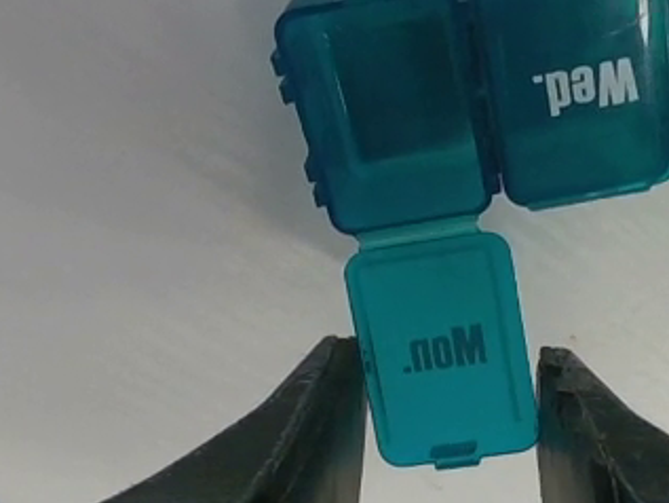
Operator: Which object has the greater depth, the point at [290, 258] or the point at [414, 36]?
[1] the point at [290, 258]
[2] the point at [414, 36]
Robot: 1
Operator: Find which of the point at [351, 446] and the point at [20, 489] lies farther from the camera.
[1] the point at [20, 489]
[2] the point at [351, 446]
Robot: 1
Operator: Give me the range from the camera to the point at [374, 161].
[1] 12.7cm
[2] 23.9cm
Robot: 1
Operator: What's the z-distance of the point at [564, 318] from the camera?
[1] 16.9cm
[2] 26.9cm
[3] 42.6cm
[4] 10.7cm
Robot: 1
